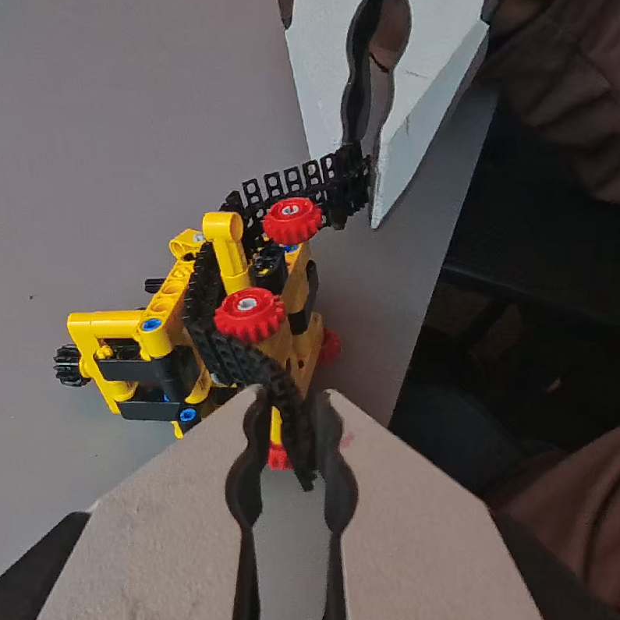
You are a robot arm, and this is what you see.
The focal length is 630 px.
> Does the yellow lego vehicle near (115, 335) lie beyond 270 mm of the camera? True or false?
false
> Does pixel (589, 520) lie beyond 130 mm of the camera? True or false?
true
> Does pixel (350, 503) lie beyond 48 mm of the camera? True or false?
true
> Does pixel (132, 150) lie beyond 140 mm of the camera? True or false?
true
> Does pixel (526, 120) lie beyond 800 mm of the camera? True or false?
false
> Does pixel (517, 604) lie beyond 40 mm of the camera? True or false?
true
